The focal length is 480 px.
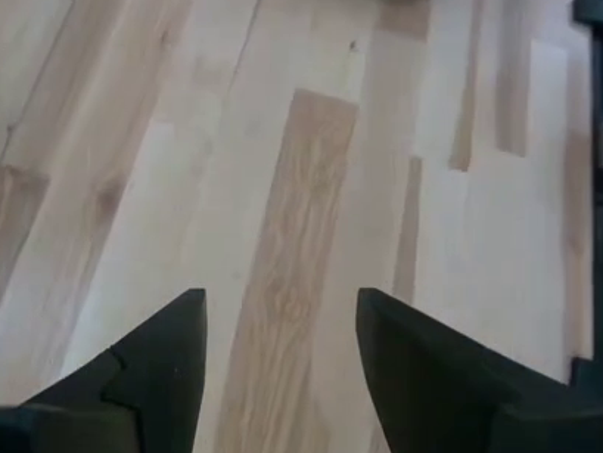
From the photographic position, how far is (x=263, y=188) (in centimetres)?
31.2

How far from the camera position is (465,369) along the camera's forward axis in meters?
0.07

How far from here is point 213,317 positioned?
0.28m

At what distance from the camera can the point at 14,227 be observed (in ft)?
0.86

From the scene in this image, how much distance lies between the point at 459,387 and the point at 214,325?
22.5 centimetres

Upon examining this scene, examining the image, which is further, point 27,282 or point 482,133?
point 482,133

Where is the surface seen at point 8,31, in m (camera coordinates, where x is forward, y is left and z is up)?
(0.294, 0.195, 0.130)

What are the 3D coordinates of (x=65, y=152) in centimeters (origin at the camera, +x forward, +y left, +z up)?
(28.2, 14.7, 4.6)

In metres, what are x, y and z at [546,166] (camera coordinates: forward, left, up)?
(0.378, -0.181, 0.045)

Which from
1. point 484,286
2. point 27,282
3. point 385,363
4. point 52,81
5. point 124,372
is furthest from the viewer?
point 484,286

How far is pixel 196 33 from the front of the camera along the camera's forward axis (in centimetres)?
33.2

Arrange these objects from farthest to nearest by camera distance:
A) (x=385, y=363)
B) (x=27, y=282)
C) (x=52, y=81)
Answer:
(x=52, y=81) → (x=27, y=282) → (x=385, y=363)

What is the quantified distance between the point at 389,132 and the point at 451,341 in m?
0.28

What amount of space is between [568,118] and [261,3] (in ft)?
0.83

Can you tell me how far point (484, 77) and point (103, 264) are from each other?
31.5 cm

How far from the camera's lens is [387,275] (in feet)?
1.04

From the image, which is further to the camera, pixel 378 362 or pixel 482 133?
pixel 482 133

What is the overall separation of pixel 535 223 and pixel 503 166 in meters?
0.05

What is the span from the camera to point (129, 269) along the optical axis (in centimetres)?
27.3

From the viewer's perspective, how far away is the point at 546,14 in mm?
426

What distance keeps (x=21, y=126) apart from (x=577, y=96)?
415 millimetres

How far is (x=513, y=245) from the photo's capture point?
350mm

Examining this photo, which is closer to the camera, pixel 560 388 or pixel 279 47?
pixel 560 388
